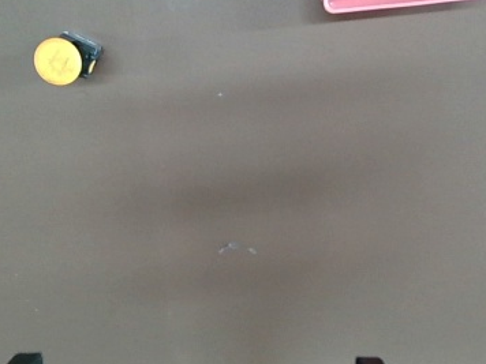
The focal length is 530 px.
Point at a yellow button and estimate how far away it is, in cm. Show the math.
Pixel: (55, 59)
Opposite edges: (58, 37), (58, 85)
Size in the image = 85 - 37 = 48 px
Real size ~ 3.9 cm
Depth = focal length * real size / size in the image = 530 * 3.9 / 48 = 43.1 cm
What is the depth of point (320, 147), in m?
0.545
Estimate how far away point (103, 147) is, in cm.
53.9
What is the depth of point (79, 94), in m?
0.522
